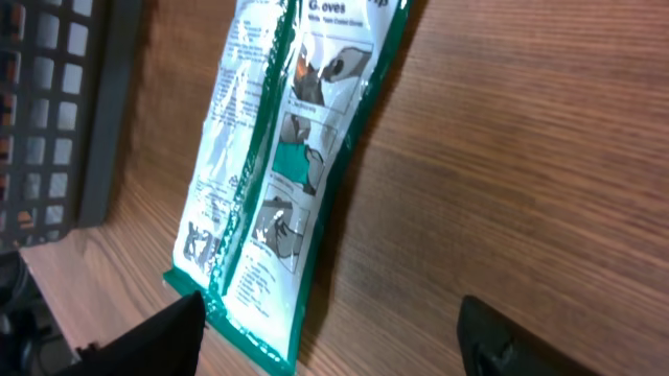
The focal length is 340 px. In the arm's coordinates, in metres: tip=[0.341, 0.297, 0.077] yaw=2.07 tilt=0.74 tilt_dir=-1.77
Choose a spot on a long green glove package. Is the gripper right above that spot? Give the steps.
Long green glove package: at (309, 51)
Spot straight below the gripper: (432, 261)
Gap right in the image ≈ -0.067 m
Gap up in the image ≈ 0.115 m
Image right, in the arm's axes = (cos(yaw), sin(yaw)) = (cos(2.07), sin(2.07)) = (-0.479, 0.878)
Image up, in the arm's axes = (-sin(yaw), cos(yaw)) = (-0.878, -0.479)
Move = gap right × image right + gap up × image up = -0.067 × (-0.479, 0.878) + 0.115 × (-0.878, -0.479) = (-0.069, -0.114) m
Target = tip + move = (0.341, 0.297) + (-0.069, -0.114) = (0.272, 0.183) m
Length of the move = √((-0.069)² + (-0.114)²) = 0.133 m
Lined up (within 0.02 m)? 0.133 ≥ 0.02, so no
